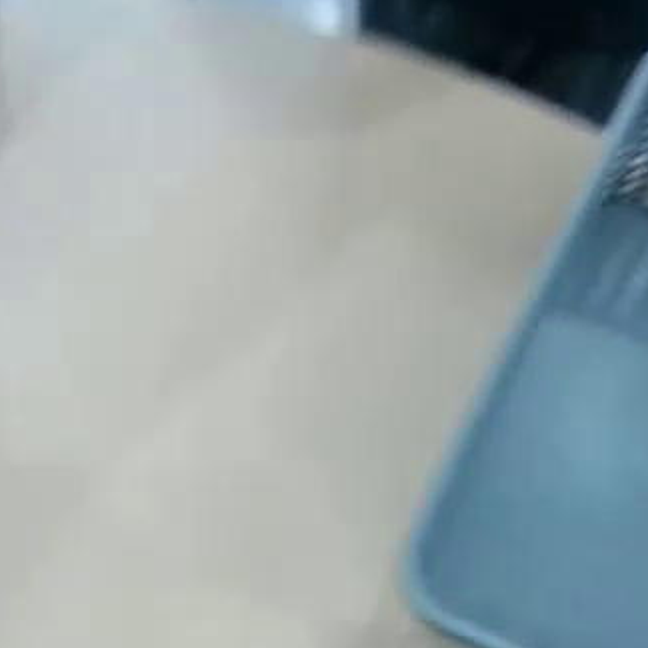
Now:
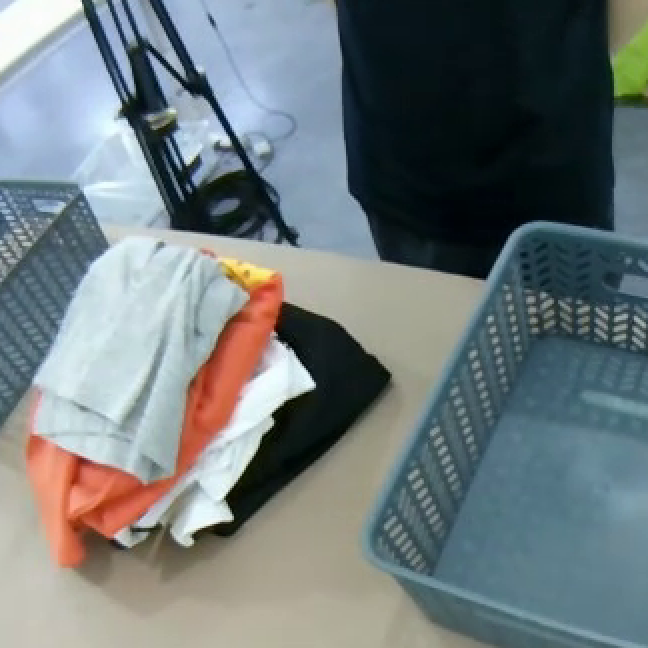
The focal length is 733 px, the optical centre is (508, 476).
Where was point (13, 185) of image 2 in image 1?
out of view
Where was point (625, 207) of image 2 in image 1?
hidden
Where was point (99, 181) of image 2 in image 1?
out of view
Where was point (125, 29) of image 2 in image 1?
out of view
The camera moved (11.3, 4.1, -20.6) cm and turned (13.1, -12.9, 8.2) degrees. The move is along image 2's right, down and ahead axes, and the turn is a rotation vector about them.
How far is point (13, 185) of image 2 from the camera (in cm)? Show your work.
Match in image 1: out of view, so can't triangulate
Depth ≈ 72.6 cm
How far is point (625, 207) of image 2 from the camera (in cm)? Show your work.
Match in image 1: hidden, so can't triangulate
Depth ≈ 201.0 cm
